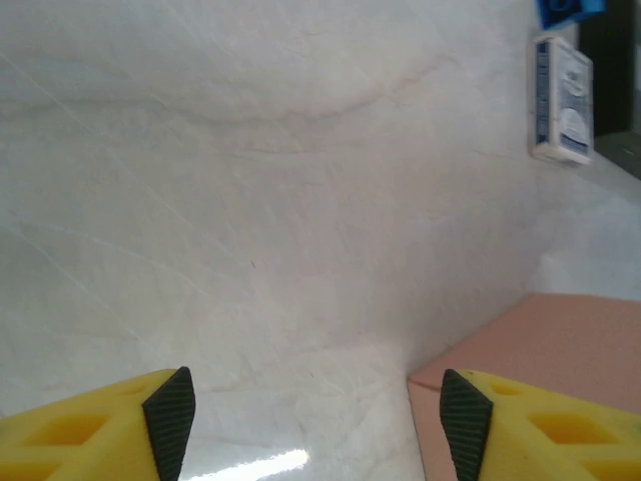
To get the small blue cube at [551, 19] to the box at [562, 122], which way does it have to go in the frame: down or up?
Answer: down
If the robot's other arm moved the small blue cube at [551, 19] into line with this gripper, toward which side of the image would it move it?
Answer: left
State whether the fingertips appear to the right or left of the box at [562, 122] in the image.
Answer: left
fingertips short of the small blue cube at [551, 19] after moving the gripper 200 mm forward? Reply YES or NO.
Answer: YES
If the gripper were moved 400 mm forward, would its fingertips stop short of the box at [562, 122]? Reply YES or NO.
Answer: NO
